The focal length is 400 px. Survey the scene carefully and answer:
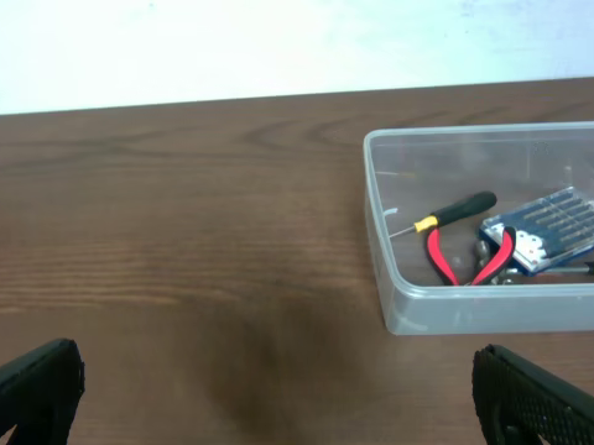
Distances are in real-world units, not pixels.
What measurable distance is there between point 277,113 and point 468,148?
0.285 metres

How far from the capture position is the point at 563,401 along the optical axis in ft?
0.225

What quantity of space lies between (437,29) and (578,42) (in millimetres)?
205

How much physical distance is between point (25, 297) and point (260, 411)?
0.271 metres

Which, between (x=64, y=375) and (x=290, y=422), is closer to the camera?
(x=64, y=375)

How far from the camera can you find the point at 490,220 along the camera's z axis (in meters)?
0.426

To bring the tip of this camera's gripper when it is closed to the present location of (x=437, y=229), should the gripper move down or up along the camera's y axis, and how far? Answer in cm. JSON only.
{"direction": "up", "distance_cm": 2.7}

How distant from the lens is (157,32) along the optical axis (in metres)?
0.532

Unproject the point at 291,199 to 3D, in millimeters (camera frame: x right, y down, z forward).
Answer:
(-8, -27, 481)

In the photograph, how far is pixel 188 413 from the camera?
328 millimetres

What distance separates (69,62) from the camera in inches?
21.82

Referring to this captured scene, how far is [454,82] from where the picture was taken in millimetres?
608

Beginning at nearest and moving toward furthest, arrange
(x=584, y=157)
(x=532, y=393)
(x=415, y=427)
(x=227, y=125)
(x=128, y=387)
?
(x=532, y=393)
(x=415, y=427)
(x=128, y=387)
(x=584, y=157)
(x=227, y=125)

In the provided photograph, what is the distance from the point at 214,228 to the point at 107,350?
167 millimetres

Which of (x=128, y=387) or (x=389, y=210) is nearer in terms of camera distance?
(x=128, y=387)

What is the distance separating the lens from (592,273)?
40.3cm

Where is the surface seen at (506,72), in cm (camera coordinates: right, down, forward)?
(30.7, -22.1, 60.1)

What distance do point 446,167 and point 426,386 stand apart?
8.65 inches

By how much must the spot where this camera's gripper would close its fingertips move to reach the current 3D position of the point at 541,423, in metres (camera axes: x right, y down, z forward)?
(0.049, 0.002, -0.022)

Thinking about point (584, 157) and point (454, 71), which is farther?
point (454, 71)

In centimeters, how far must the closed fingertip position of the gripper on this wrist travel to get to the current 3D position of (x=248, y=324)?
29.3

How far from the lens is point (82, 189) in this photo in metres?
0.498

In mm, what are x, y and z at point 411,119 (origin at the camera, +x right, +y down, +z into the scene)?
(161, -146, 575)

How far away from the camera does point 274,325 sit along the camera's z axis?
1.238 ft

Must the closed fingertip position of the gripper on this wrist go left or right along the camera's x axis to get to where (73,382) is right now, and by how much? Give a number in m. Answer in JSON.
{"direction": "left", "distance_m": 0.047}

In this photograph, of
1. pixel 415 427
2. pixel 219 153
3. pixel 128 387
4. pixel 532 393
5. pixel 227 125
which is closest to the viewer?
pixel 532 393

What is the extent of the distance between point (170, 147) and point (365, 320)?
0.351 metres
